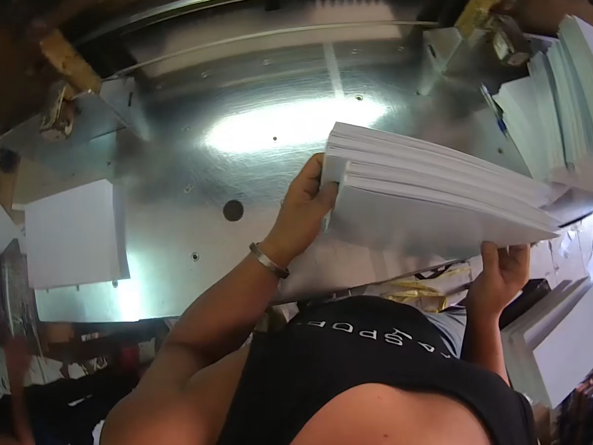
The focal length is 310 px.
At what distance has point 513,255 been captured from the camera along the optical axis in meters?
0.345

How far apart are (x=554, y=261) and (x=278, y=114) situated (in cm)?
155.6

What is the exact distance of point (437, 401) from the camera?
0.191 m

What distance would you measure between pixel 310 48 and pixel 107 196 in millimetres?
549

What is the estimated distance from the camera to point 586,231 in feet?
3.793

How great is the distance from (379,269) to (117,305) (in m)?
0.547

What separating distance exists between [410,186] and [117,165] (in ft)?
2.029

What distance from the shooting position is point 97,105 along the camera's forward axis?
1.631ft

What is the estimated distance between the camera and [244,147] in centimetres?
59.1

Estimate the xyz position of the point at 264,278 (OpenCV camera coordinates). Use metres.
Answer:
(-0.043, 0.073, 0.392)

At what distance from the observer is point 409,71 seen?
0.657 m

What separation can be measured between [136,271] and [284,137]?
0.408 m

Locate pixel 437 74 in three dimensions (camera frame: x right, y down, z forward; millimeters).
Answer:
(323, -348, 601)

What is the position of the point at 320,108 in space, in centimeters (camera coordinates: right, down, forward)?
(4.4, -23.2, 59.4)

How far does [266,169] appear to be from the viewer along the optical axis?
589 millimetres

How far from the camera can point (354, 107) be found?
590 millimetres

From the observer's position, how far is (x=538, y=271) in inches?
46.58
